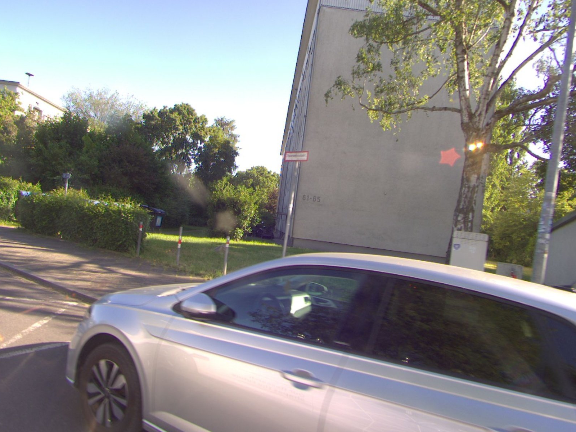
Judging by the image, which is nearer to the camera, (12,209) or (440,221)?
(12,209)

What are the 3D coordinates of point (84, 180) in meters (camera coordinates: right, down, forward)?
(-12.08, -2.05, 20.42)

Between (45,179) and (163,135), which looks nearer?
(45,179)

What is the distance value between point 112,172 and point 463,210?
18323 millimetres

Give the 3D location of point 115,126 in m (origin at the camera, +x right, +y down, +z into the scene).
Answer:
(-11.64, -5.83, 23.48)

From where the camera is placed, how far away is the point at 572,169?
48.0ft

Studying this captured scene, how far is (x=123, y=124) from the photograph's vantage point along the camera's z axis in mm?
23103

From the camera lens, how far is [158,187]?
25.0 meters

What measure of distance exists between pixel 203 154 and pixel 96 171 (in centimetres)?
2462

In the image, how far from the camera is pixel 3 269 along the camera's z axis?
6869mm

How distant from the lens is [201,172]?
45.1 metres

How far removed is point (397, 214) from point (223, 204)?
9.96 metres

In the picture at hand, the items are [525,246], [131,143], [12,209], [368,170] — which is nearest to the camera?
[12,209]

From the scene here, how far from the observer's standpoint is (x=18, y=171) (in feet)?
73.5

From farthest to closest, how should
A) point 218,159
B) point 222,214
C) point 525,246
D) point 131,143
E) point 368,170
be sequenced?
1. point 218,159
2. point 525,246
3. point 131,143
4. point 368,170
5. point 222,214

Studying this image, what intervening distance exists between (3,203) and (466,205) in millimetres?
17207

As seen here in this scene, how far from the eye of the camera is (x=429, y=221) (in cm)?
2097

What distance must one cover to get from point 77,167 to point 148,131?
25.1 m

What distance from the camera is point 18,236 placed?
1143cm

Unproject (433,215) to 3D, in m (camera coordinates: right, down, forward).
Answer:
(8.33, -0.01, 21.01)

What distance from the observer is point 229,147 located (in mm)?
51599

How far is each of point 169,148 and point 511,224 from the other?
1647 inches
